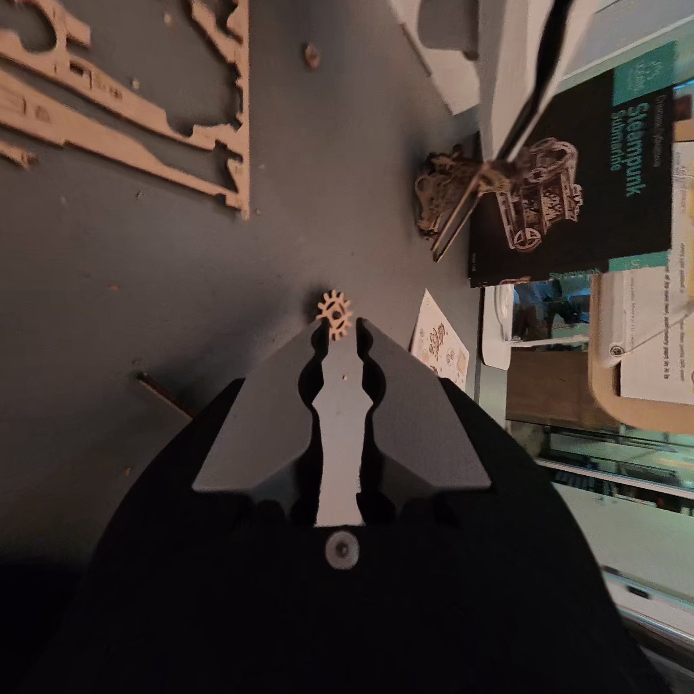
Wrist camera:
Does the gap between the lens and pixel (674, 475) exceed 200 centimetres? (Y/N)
Y
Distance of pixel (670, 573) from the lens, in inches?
107.3 inches
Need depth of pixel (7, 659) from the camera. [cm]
7.2 centimetres
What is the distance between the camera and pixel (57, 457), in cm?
9.1 centimetres
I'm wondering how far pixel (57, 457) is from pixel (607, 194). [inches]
16.8 inches
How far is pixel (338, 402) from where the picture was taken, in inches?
7.4 inches
